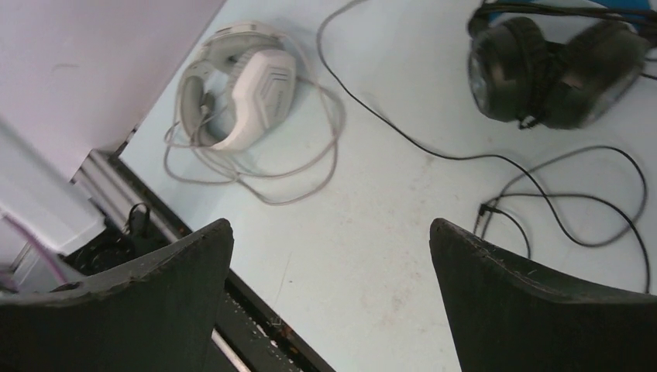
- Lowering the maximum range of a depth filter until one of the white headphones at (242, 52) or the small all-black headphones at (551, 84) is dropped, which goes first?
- the white headphones
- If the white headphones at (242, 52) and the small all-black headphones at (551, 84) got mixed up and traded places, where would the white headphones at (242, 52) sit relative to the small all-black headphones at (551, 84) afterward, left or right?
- right
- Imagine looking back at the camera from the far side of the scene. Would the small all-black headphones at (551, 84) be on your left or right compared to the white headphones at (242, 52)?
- left
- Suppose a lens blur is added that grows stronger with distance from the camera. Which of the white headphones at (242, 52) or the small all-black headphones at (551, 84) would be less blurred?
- the small all-black headphones
